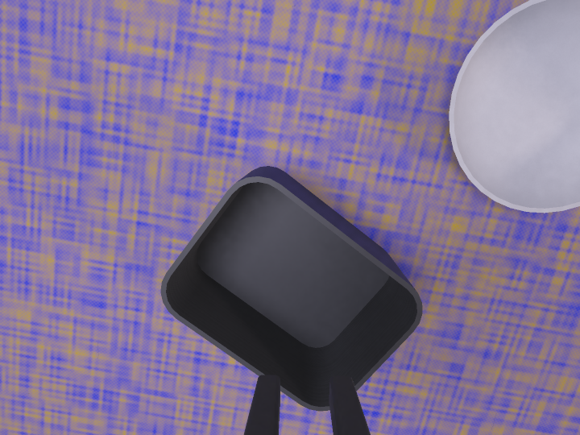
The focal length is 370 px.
Q: Where along the depth axis is the bowl at x=523, y=109, counting from the camera?
(a) 21.5 inches
(b) 31.4 inches
(c) 14.7 inches
(d) 10.0 inches
A: d
Q: the point at x=172, y=307 further from lens than the bin at x=291, y=288
(a) Yes
(b) No
A: b
Q: depth of the point at x=493, y=356
(a) 5.9 inches
(b) 11.9 inches
A: b
Q: How far off is the point at x=271, y=260 from whoever took this picture?
(a) 5.5 inches
(b) 11.2 inches
A: b
